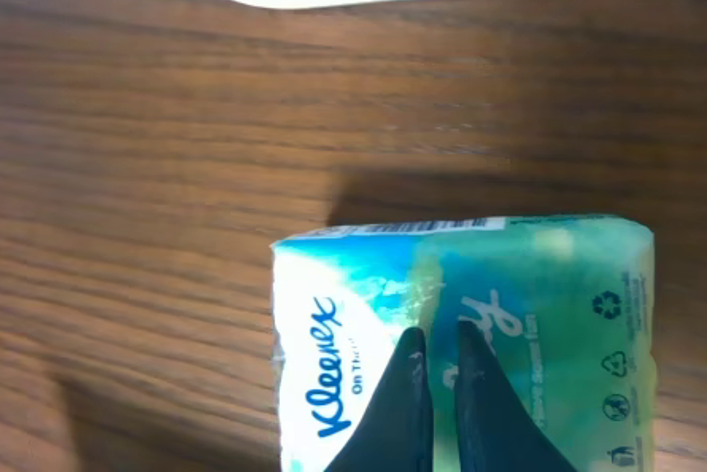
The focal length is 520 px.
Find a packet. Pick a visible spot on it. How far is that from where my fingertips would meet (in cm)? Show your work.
Where the fingertips would meet: at (427, 373), depth ≈ 9.5 cm
Packet: at (545, 278), depth ≈ 9.2 cm
Forward = object depth − fingertip depth = 9.2 − 9.5 = -0.3 cm
Right of the fingertips ≈ 2.1 cm
Down from the fingertips ≈ -1.8 cm
Total distance = √(forward² + right² + down²) = √((-0.3)² + 2.1² + (-1.8)²) = 2.8 cm
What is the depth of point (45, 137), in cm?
15.9
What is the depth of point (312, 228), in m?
0.133
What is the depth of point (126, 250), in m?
0.150
